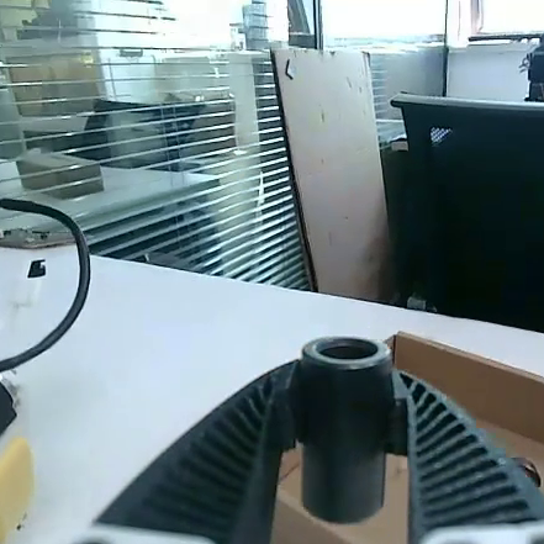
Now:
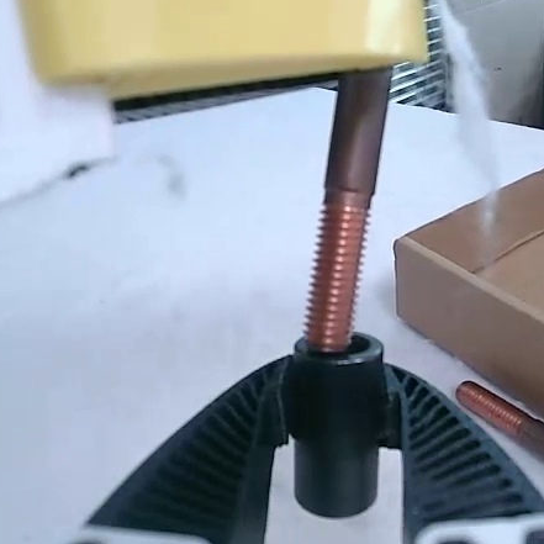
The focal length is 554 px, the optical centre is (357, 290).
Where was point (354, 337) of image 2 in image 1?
on the gripper
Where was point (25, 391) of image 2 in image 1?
out of view
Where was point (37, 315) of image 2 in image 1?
out of view
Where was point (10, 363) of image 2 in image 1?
out of view
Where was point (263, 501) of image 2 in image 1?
on the gripper
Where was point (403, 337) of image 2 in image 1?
hidden
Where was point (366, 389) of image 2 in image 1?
on the gripper
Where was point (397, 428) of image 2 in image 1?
on the gripper
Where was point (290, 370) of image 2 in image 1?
on the gripper
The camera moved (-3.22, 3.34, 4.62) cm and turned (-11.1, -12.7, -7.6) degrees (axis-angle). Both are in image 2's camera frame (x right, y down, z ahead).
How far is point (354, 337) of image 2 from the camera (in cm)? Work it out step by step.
Match in image 1: it moves with the camera, so can't triangulate
Depth ≈ 12.4 cm
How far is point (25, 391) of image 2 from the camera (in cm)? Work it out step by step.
Match in image 1: out of view, so can't triangulate
Depth ≈ 24.3 cm
